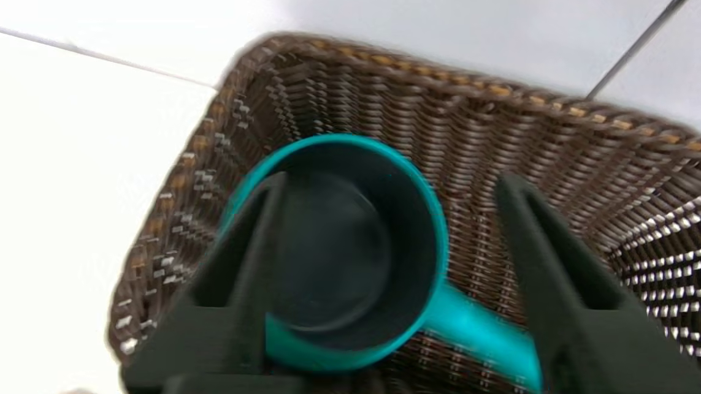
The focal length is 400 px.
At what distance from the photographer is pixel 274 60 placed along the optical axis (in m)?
0.25

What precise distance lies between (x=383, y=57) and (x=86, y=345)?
0.924 ft

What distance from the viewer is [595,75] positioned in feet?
0.81

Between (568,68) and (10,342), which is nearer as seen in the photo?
(568,68)

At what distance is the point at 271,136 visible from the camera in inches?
11.68

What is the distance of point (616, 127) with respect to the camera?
231mm

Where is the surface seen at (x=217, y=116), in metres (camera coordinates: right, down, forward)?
(-0.078, -0.047, 0.237)

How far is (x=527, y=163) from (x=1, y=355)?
0.39 metres

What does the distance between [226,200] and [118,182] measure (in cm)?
12.5

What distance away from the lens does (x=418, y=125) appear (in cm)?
27.2

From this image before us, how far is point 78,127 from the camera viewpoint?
349mm

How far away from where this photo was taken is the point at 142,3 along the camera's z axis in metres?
0.30

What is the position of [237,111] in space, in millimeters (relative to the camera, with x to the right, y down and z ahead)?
(-70, -53, 249)

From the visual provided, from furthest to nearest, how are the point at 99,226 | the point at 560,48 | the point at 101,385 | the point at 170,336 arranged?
the point at 99,226
the point at 101,385
the point at 560,48
the point at 170,336

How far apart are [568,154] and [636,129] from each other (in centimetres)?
3.9

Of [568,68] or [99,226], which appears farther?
[99,226]

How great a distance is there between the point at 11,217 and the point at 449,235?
346 mm

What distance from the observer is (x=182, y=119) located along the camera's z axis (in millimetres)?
348

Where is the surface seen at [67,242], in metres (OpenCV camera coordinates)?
(-0.220, 0.036, 0.309)

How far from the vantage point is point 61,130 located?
348mm

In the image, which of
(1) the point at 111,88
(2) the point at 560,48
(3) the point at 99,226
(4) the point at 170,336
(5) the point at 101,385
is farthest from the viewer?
(1) the point at 111,88

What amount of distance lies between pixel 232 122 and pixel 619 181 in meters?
0.26

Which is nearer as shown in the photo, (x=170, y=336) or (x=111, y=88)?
(x=170, y=336)
